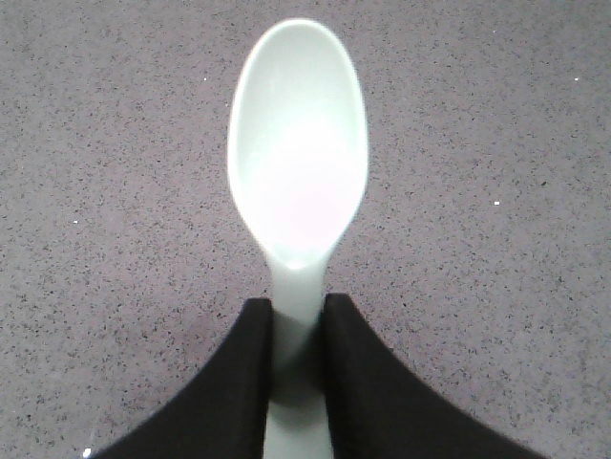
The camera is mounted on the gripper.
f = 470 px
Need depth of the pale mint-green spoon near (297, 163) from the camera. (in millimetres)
111 mm
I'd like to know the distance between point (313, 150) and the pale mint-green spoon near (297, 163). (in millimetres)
5 mm
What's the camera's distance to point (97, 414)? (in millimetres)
332 mm
